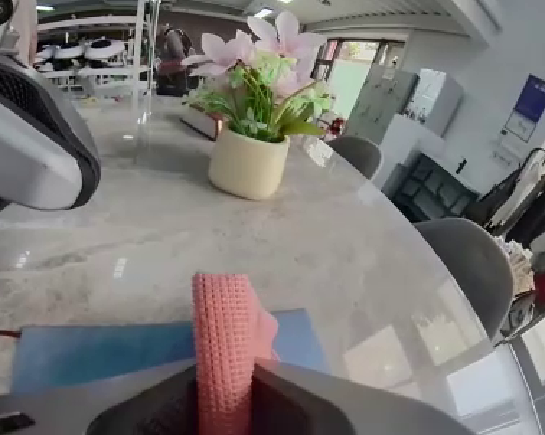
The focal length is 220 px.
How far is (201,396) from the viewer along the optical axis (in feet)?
0.199

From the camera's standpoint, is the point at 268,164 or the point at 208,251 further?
the point at 268,164

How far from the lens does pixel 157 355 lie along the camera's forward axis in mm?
105

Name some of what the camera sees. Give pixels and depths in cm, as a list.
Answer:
- notebook (110, 352): 9.3 cm
- cloth (224, 356): 6.5 cm

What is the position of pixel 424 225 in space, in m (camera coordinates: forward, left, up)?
(0.565, -0.422, -0.012)

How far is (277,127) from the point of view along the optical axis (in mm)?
273

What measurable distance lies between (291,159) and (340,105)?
431.8cm

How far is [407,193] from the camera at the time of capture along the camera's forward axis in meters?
2.768

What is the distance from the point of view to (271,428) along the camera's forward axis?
6.0 centimetres

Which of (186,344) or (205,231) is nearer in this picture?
(186,344)

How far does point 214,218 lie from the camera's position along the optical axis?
0.240 m

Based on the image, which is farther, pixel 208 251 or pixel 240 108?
pixel 240 108

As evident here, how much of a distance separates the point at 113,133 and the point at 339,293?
0.474m

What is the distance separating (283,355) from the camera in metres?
0.136

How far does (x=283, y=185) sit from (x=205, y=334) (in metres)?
0.315

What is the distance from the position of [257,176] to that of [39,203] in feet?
0.780

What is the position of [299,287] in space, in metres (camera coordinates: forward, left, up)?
(0.201, -0.027, -0.065)

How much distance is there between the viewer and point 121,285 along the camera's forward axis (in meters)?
0.137
